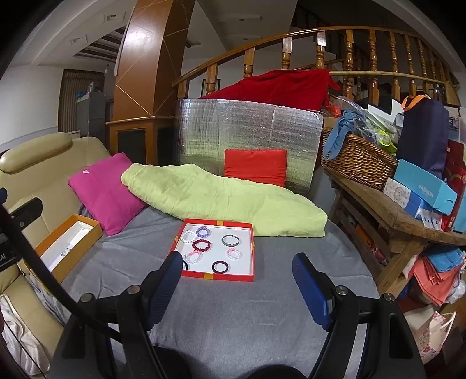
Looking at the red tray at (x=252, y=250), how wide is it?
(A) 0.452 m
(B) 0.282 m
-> (B) 0.282 m
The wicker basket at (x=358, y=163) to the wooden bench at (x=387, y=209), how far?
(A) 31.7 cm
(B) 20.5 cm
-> (A) 31.7 cm
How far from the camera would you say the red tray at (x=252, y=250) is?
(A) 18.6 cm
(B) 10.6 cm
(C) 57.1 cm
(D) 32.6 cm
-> (C) 57.1 cm
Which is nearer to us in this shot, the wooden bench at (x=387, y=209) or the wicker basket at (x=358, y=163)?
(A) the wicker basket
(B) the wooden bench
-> (B) the wooden bench
